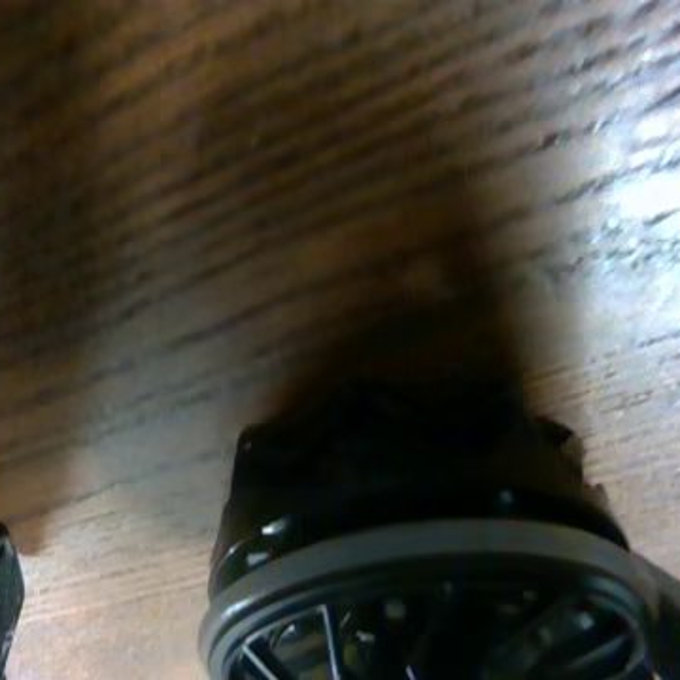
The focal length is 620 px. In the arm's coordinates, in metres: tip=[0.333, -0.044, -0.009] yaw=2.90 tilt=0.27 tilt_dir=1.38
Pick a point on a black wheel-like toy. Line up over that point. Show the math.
Black wheel-like toy: pixel (422, 565)
Going straight down, the gripper lands at: (274, 546)
Offset right in the image ≈ 0.014 m
Offset up in the image ≈ 0.033 m (measured parallel to the ground, though from here the point appears below the landing spot)
Image right, in the arm's axes = (cos(yaw), sin(yaw)) = (cos(2.90), sin(2.90)) = (-0.971, 0.239)
Image up, in the arm's axes = (-sin(yaw), cos(yaw)) = (-0.239, -0.971)
Move = offset right × image right + offset up × image up = 0.014 × (-0.971, 0.239) + 0.033 × (-0.239, -0.971) = (-0.021, -0.029) m
Goal = tip + move = (0.333, -0.044) + (-0.021, -0.029) = (0.312, -0.073) m
Distance to move = √((-0.021)² + (-0.029)²) = 0.036 m
Lined up already (within 0.02 m)? 0.036 ≥ 0.02, so no
